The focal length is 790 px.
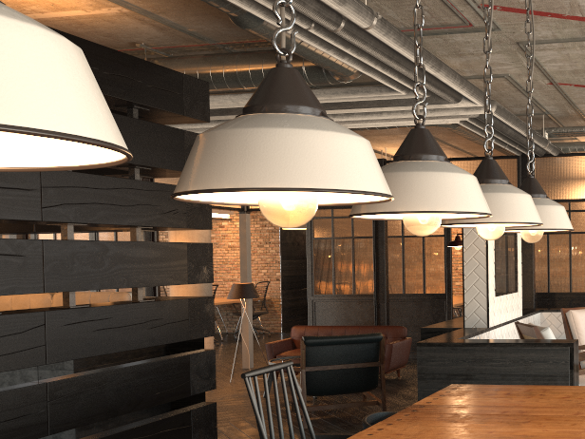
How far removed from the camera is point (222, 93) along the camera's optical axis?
332 inches

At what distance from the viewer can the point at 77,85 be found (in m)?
0.82

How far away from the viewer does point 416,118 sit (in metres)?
2.04

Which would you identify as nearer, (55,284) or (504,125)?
(55,284)

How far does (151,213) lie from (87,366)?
3.44 ft

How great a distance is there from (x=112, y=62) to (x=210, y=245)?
143cm

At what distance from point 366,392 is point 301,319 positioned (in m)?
9.46

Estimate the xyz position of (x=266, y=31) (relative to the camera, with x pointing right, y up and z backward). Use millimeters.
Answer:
(-121, 1068, -4903)

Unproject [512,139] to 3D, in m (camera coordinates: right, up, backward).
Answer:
(2.24, 0.88, -8.20)

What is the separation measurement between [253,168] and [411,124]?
653 cm

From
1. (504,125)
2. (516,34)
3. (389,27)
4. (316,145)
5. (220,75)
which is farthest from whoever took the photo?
(504,125)

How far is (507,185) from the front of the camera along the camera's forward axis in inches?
100

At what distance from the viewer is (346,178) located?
1.30 meters

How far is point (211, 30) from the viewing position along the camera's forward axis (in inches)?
246

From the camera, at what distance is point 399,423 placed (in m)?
3.16

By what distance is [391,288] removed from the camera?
38.0 feet

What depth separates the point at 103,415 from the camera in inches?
206

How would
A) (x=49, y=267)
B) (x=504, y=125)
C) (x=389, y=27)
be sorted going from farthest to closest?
1. (x=504, y=125)
2. (x=49, y=267)
3. (x=389, y=27)

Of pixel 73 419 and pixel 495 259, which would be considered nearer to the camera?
pixel 73 419

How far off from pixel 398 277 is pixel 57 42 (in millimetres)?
10886

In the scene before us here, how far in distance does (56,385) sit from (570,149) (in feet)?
23.8

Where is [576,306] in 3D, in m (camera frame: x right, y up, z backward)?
(3.76, -1.16, -10.25)

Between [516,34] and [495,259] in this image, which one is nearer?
[516,34]
